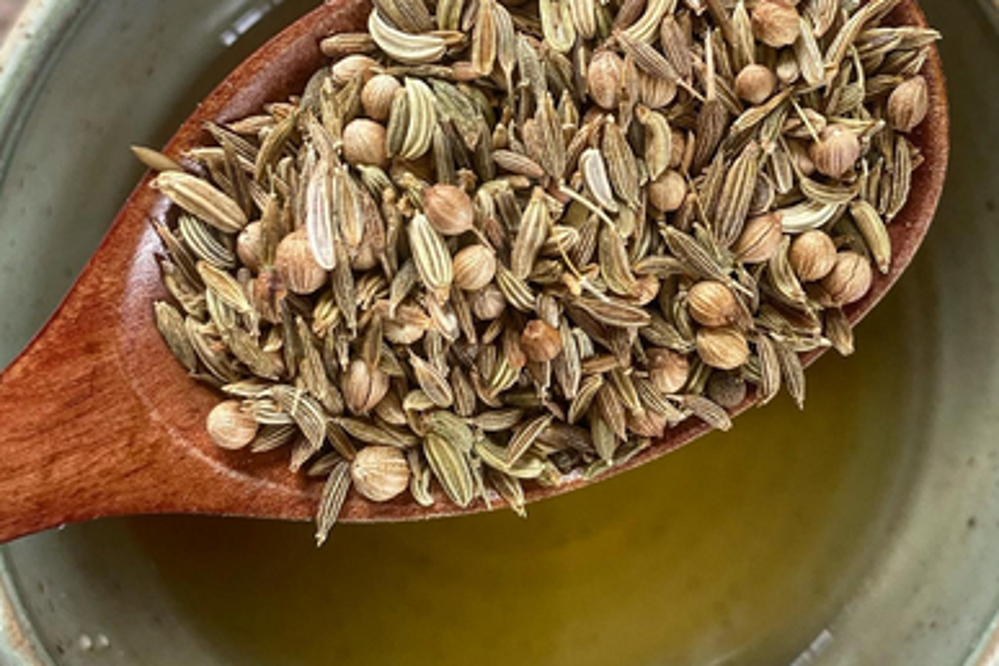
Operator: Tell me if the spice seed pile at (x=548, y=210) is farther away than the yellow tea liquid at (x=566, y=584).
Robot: No
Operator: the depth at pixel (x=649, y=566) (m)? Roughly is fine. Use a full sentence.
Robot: Looking through the camera, pixel (x=649, y=566) is about 0.17 metres away.
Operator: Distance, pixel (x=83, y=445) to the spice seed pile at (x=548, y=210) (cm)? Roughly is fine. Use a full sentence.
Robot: Taking depth into account, pixel (x=83, y=445) and the spice seed pile at (x=548, y=210) are 4 centimetres apart.
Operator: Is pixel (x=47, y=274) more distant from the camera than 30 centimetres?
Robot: No
